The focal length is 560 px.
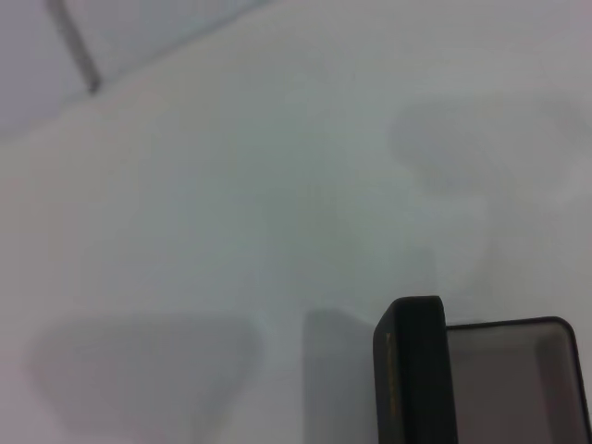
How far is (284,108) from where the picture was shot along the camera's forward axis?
33.1 centimetres

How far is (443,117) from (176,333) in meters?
0.190

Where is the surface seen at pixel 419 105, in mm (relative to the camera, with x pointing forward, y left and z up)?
(327, -75, 69)

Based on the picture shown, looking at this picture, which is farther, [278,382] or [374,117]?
[374,117]

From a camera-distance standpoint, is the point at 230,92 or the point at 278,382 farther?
the point at 230,92

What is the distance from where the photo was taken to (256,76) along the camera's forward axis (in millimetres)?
340

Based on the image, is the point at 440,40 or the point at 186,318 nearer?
the point at 186,318

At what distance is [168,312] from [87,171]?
0.322 ft

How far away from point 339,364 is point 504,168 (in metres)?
0.140

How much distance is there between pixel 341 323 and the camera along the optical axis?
28.0 cm

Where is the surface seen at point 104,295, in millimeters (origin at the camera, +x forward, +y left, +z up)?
(292, 95, -37)

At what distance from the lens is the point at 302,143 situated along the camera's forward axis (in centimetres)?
32.2

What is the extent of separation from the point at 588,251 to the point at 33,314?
0.284 metres

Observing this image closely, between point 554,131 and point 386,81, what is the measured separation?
0.320 feet

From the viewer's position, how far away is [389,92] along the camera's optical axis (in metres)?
0.331

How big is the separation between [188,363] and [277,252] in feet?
0.235

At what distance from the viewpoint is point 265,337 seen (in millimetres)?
280

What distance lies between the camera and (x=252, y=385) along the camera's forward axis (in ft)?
0.887

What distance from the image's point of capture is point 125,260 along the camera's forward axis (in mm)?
299

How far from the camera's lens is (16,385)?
275 mm

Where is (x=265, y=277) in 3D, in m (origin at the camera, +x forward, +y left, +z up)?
(0.292, 0.012, -0.028)
